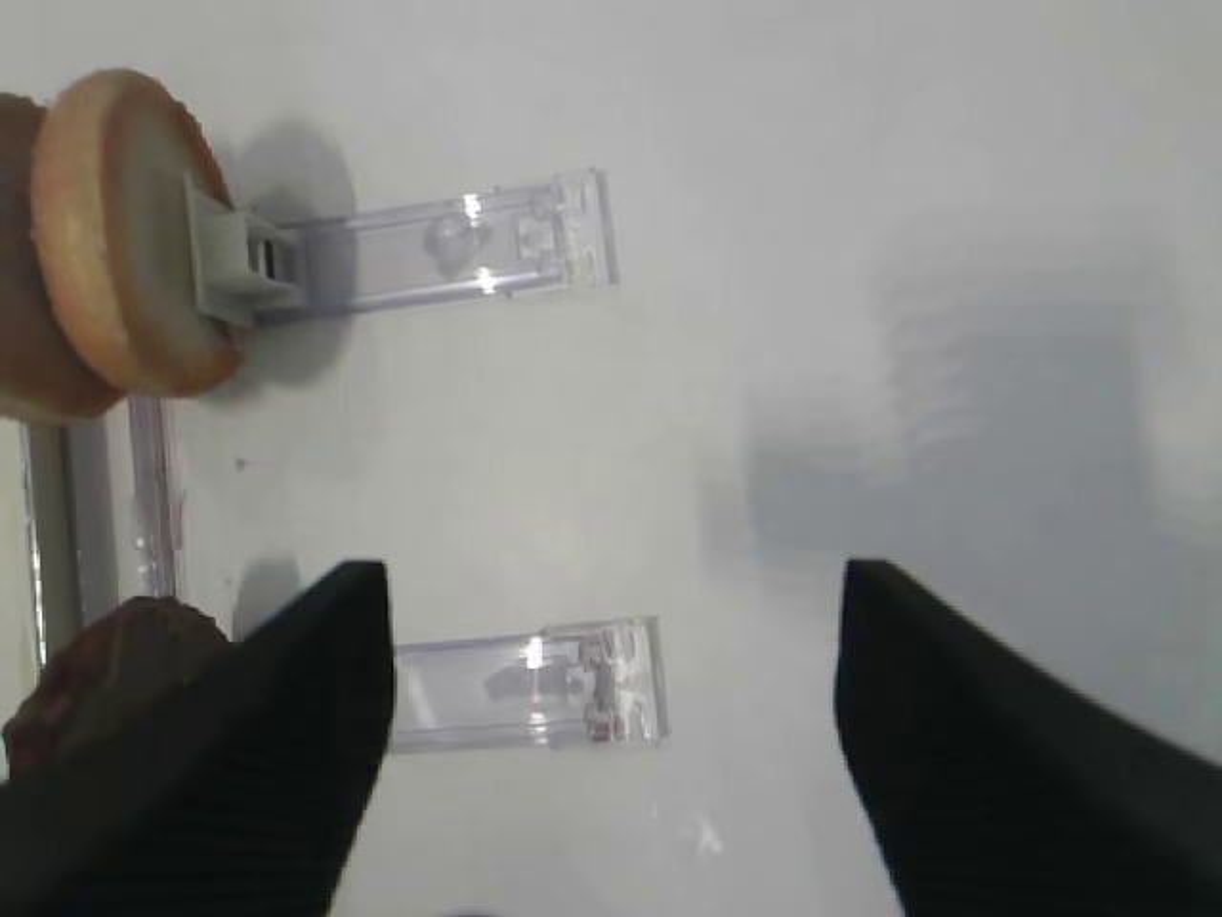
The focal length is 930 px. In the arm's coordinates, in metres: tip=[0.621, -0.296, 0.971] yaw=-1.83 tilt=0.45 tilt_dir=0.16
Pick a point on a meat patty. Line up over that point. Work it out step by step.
Meat patty: at (115, 669)
Going straight down, the gripper lands at: (715, 524)
Error right in the picture: about -0.156 m
Error up in the picture: about -0.037 m
Picture right, in the arm's axes = (cos(yaw), sin(yaw)) = (cos(-1.83), sin(-1.83)) = (-0.256, -0.967)
Picture up, in the arm's axes = (-sin(yaw), cos(yaw)) = (0.967, -0.256)
Move = error right * picture right + error up * picture up = -0.156 * (-0.256, -0.967) + (-0.037) * (0.967, -0.256) = (0.004, 0.160) m
New position = tip + move = (0.621, -0.296) + (0.004, 0.160) = (0.625, -0.136) m
Length of the move = sqrt(0.004^2 + 0.160^2) = 0.160 m
Lined up before moving (within 0.02 m)? 0.160 >= 0.02, so no
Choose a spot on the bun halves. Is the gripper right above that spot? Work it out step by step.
Bun halves: at (105, 239)
Going straight down, the gripper lands at: (715, 524)
Error right in the picture: about -0.144 m
Error up in the picture: about 0.074 m
Picture right, in the arm's axes = (cos(yaw), sin(yaw)) = (cos(-1.83), sin(-1.83)) = (-0.256, -0.967)
Picture up, in the arm's axes = (-sin(yaw), cos(yaw)) = (0.967, -0.256)
Move = error right * picture right + error up * picture up = -0.144 * (-0.256, -0.967) + 0.074 * (0.967, -0.256) = (0.108, 0.120) m
New position = tip + move = (0.621, -0.296) + (0.108, 0.120) = (0.729, -0.176) m
Length of the move = sqrt(0.108^2 + 0.120^2) = 0.161 m
Lined up (within 0.02 m)? 0.161 >= 0.02, so no
